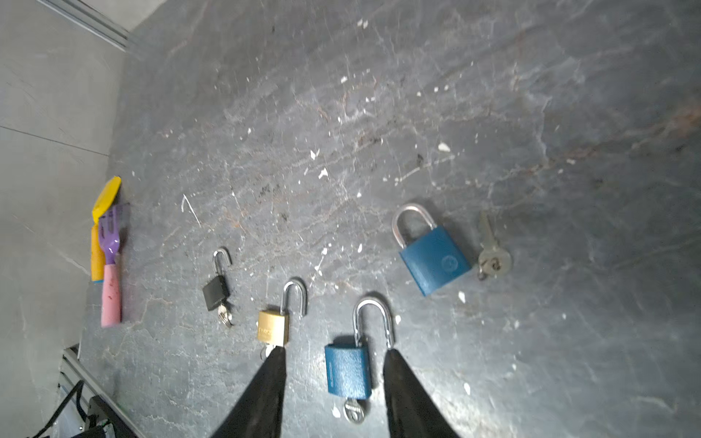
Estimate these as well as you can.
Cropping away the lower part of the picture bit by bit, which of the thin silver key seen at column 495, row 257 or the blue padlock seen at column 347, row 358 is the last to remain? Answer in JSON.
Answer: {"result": "the thin silver key"}
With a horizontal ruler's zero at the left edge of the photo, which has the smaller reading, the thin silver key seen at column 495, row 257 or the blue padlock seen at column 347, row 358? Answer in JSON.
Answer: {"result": "the blue padlock"}
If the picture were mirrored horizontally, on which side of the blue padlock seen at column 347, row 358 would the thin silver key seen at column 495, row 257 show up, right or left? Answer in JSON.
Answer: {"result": "left"}
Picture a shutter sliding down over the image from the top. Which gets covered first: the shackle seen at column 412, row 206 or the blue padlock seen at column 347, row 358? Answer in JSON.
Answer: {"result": "the shackle"}
